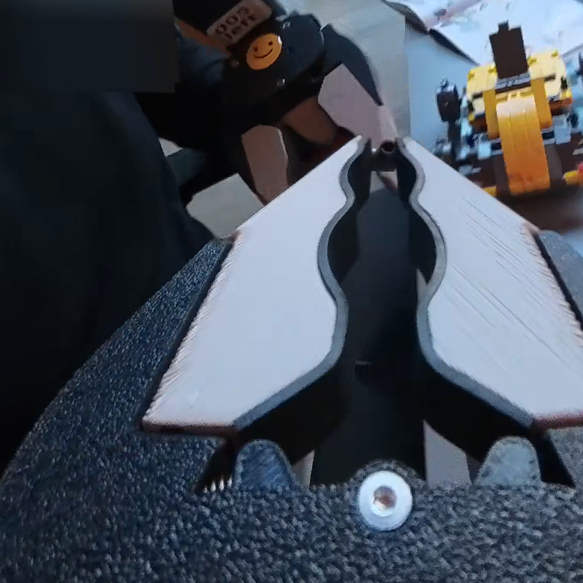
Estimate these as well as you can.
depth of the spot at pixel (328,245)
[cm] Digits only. 9.5
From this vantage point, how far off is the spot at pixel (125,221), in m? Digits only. 0.320
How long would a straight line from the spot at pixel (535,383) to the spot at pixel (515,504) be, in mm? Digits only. 19
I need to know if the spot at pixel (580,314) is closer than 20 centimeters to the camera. yep
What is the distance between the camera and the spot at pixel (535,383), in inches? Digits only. 2.6
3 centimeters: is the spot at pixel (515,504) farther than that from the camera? yep
